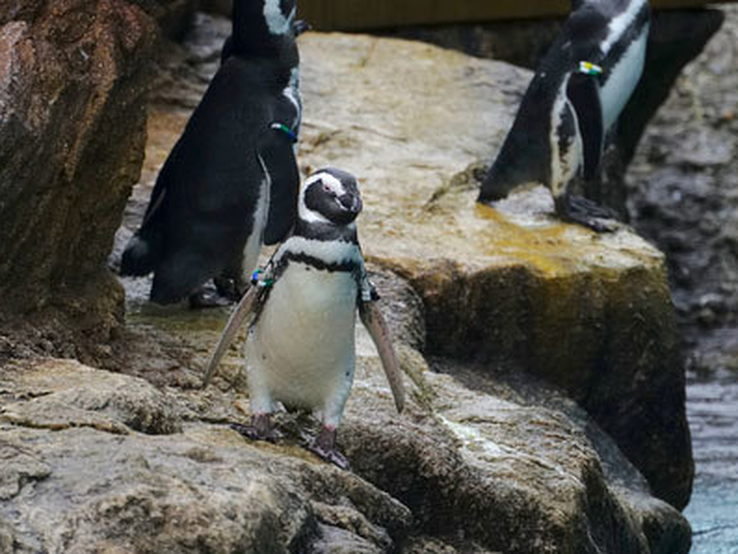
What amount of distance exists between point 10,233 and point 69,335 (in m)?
0.34

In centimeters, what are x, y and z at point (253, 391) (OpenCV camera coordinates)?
(-24, 24, 861)

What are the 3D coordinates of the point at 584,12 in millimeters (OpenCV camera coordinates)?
(731, -898, 13813)

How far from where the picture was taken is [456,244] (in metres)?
12.5

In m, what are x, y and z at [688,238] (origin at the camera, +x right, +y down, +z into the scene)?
(1.48, -0.18, 18.89)

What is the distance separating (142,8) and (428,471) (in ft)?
5.75

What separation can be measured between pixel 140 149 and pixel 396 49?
646 cm

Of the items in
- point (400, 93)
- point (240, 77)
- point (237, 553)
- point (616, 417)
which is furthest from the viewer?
point (400, 93)

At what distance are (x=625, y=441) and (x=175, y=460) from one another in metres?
6.43

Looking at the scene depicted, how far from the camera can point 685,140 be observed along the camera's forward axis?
19.8 meters

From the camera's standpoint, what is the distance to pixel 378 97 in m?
15.5

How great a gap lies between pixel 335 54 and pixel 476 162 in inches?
83.6

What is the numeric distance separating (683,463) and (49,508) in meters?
7.05

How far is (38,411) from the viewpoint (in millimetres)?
7122

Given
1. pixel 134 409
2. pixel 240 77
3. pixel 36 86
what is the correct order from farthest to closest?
pixel 240 77
pixel 36 86
pixel 134 409

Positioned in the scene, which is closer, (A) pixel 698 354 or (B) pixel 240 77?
(B) pixel 240 77

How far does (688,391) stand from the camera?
16203 millimetres

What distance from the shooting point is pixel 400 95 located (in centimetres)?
1561

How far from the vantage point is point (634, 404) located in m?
13.0

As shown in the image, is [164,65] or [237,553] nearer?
[237,553]

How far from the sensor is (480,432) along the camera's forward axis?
386 inches

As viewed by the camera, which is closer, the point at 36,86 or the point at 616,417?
the point at 36,86

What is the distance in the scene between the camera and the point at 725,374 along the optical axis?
666 inches
